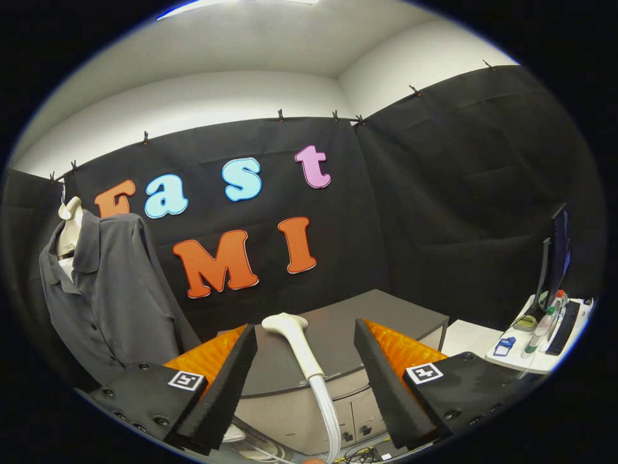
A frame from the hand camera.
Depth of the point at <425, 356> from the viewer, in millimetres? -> ~80mm
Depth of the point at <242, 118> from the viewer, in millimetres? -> ~1201mm
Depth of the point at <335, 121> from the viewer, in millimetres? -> ~1399mm
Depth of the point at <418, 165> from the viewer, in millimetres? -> ~1095mm
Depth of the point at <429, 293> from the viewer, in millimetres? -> ~1127mm
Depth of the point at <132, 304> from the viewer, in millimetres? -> ~275mm
